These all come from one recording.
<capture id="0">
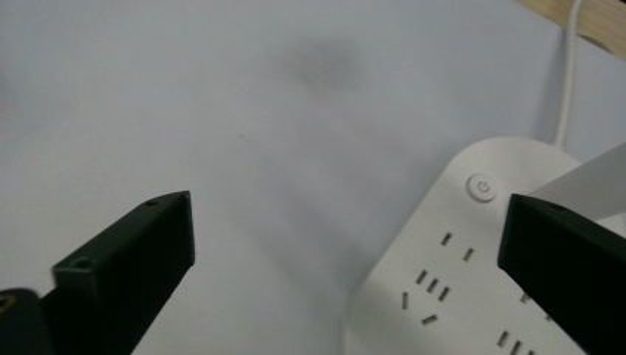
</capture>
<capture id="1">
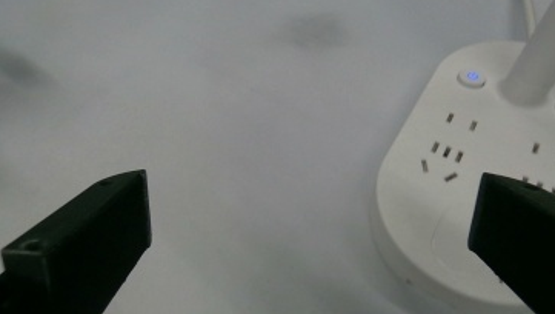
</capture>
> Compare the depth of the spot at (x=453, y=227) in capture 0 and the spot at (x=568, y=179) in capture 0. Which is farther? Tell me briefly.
The farther one is the spot at (x=453, y=227) in capture 0.
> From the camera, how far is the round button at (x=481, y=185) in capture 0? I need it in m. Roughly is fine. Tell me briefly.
The camera is 0.17 meters from the round button at (x=481, y=185) in capture 0.
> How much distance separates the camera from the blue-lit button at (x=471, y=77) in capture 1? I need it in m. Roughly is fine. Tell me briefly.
Roughly 0.21 meters.
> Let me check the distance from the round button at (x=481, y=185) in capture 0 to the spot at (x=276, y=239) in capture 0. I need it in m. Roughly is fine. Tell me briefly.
Just about 0.12 meters.
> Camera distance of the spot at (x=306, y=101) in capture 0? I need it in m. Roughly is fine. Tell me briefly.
Depth: 0.23 meters.
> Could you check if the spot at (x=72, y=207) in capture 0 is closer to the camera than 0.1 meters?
no
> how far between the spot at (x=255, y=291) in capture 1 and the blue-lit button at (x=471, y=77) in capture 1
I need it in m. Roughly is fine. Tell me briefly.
Straight line: 0.18 meters.
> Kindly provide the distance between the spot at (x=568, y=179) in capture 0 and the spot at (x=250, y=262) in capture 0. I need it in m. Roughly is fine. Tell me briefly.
Close to 0.16 meters.
